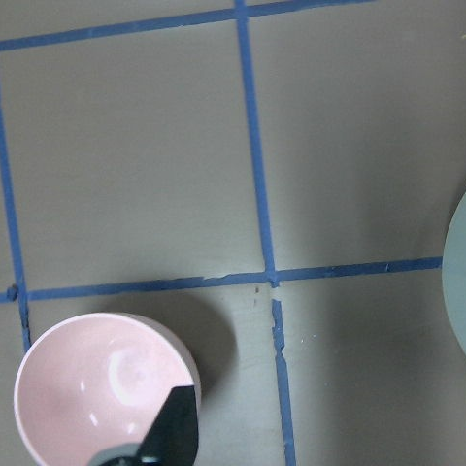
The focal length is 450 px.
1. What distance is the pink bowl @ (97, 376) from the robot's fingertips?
About 319 millimetres.
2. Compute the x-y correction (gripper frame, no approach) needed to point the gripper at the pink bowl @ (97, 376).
193 millimetres to the left / 98 millimetres down.
